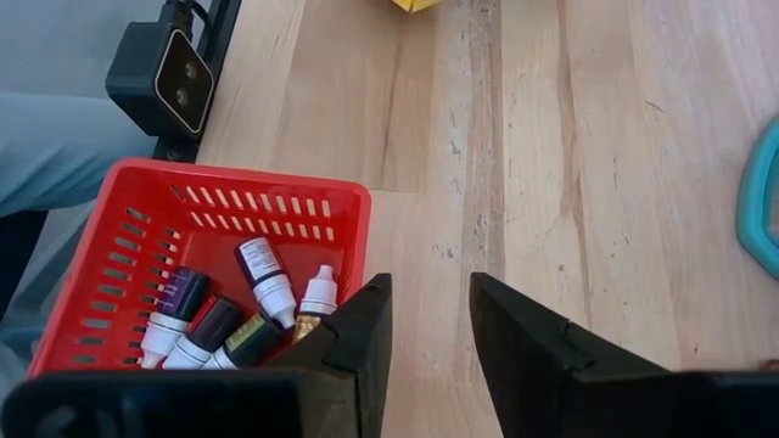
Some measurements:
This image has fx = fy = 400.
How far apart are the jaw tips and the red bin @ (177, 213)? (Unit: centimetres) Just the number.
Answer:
15
